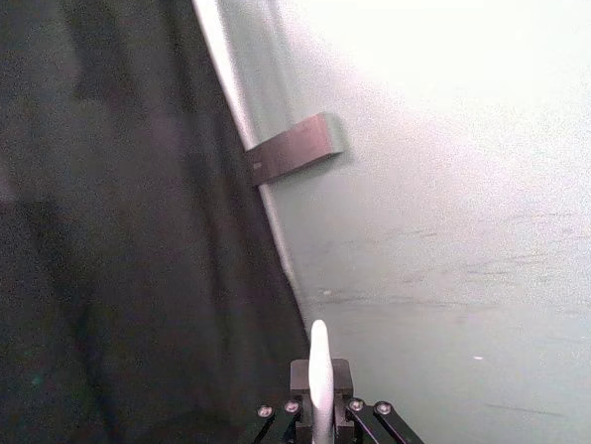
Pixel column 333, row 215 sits 33.9 in from the camera.
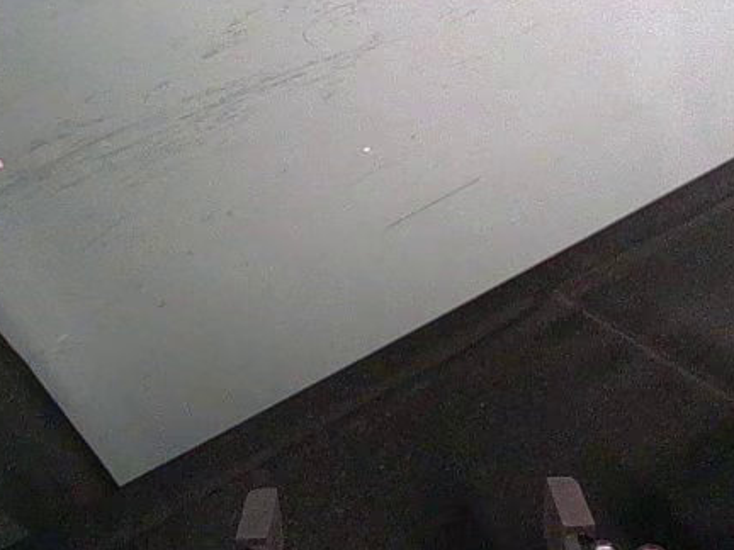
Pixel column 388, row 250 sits 29.9 in from the camera.
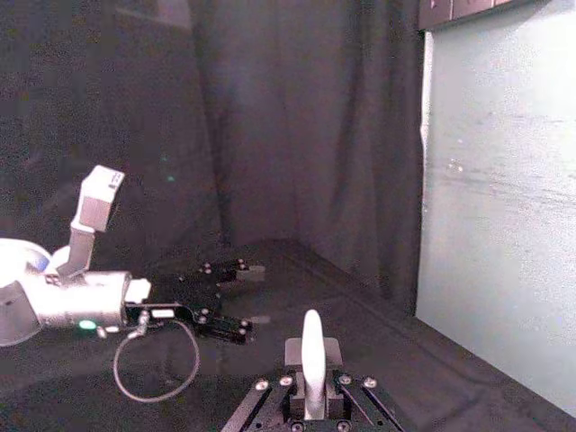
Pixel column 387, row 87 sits 31.7 in from the camera.
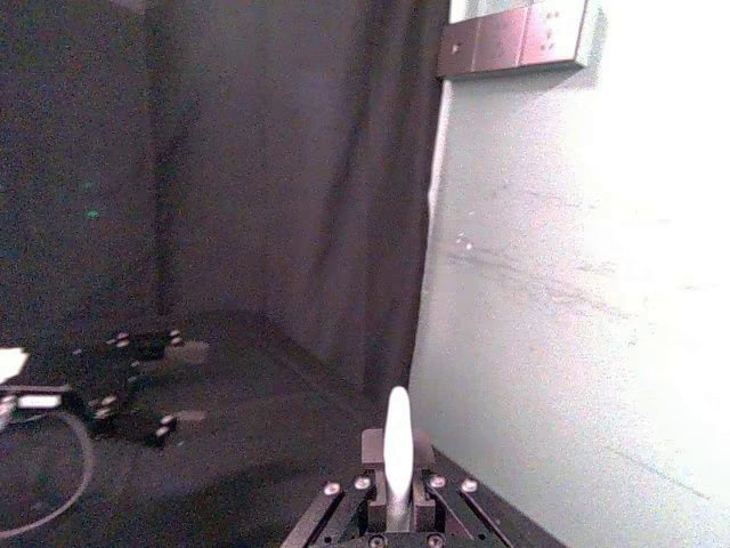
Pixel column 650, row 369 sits 23.5 in from the camera.
